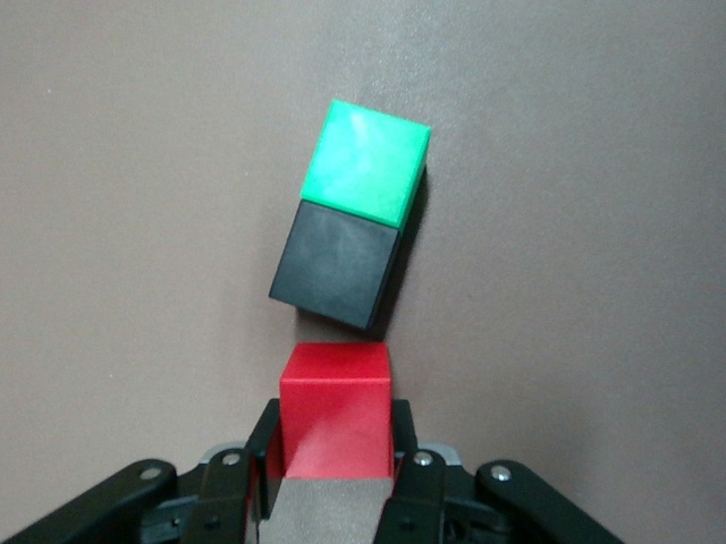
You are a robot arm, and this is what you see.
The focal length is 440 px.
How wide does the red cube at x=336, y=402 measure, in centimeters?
3.4 cm
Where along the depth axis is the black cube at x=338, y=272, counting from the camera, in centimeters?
15.3 cm
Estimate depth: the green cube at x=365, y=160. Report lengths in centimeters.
15.3 cm
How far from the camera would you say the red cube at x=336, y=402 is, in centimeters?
13.5 cm
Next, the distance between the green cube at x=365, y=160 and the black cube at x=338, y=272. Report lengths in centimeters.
4.0 cm
